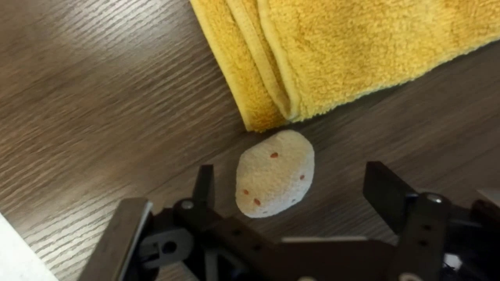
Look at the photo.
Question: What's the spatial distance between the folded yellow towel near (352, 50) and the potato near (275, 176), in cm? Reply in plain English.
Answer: Looks like 8.0 cm.

